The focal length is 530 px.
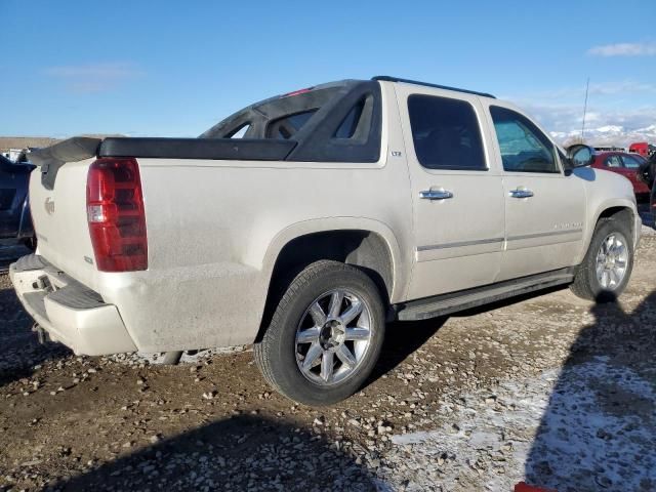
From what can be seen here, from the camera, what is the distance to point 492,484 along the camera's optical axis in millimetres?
2363

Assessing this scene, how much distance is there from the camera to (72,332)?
2475mm

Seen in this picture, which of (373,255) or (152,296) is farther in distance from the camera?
(373,255)

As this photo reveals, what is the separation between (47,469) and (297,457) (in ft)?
3.92

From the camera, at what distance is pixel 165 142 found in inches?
96.6

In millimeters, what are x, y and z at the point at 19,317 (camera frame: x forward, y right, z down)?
(4863, -2851, 659)

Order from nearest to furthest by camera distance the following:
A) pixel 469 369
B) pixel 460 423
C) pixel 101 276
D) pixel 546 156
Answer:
pixel 101 276 → pixel 460 423 → pixel 469 369 → pixel 546 156

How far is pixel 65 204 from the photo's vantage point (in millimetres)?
2758

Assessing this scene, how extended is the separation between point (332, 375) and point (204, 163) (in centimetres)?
145

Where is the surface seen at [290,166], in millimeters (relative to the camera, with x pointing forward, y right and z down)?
(2820, -201, -426)

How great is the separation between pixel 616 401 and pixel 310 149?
2321 millimetres

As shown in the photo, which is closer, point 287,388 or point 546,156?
point 287,388

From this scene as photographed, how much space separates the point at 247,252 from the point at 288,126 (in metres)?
1.83

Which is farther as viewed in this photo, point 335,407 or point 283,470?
point 335,407

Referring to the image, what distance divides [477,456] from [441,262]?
1.33m

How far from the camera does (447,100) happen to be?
3842 mm

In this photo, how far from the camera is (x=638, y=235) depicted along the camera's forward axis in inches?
213

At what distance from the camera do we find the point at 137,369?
3.69 metres

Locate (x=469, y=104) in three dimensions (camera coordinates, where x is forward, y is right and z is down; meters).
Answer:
(4.00, 1.08, -1.08)

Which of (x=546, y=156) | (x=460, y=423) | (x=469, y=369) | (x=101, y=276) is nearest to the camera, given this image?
(x=101, y=276)

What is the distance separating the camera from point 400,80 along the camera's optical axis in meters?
3.56

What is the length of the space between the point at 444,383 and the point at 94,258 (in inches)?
88.2

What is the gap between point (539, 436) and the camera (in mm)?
2734
